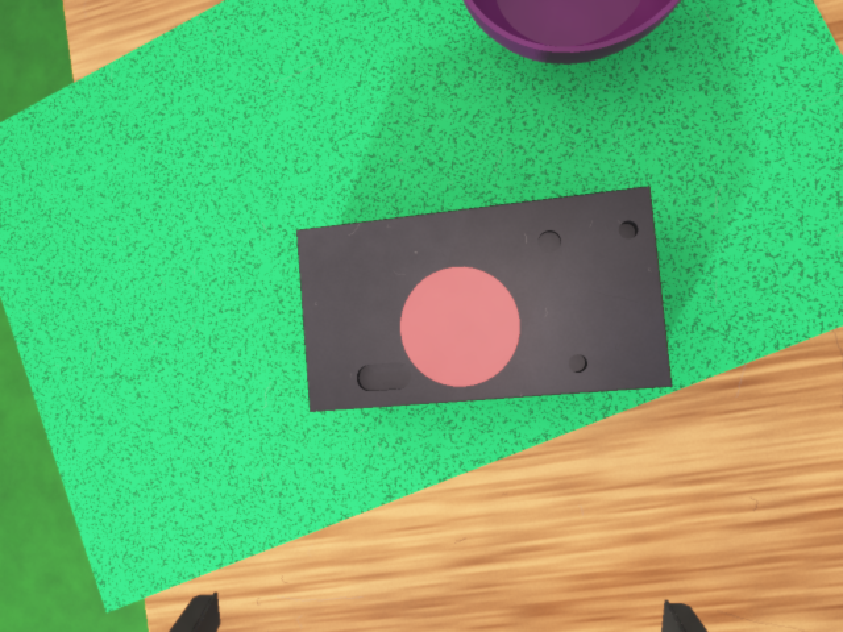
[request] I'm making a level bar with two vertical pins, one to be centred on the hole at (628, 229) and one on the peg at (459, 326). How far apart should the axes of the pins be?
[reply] Roughly 6 centimetres.
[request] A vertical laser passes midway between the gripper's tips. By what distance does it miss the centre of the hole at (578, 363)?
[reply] Roughly 6 centimetres.
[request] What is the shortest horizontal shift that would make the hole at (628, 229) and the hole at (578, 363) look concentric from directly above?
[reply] Roughly 5 centimetres.
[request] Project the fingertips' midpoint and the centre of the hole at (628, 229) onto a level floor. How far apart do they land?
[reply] Roughly 10 centimetres.
